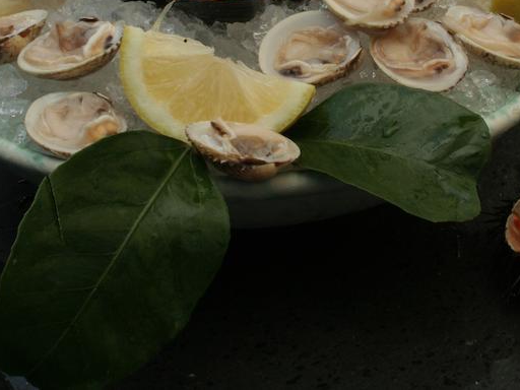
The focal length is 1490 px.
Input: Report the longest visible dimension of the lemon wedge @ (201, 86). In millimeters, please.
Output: ~81 millimeters
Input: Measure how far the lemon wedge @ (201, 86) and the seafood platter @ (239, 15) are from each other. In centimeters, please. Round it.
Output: ~8 centimeters
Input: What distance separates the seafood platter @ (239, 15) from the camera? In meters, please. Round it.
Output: ~0.72 meters
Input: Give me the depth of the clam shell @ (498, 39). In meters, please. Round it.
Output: ~0.70 meters
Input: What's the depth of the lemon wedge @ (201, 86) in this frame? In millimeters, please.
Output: ~646 millimeters
